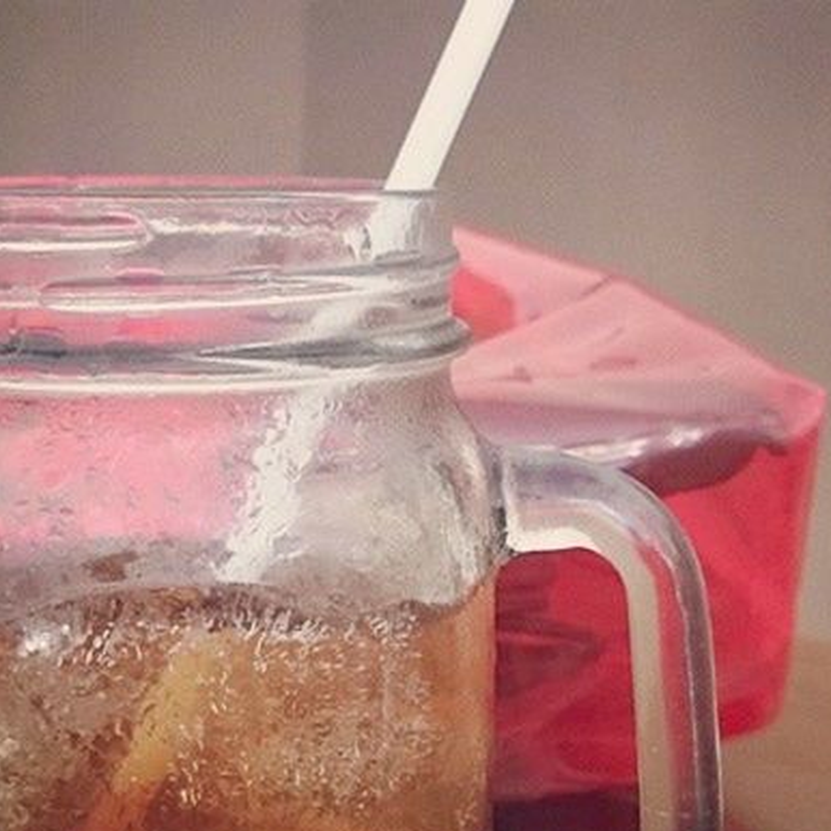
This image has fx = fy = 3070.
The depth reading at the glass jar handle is thirty-seven centimetres.
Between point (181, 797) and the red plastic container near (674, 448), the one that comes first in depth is point (181, 797).
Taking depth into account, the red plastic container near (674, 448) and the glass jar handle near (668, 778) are thirteen centimetres apart.
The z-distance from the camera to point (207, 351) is thirty-three centimetres.
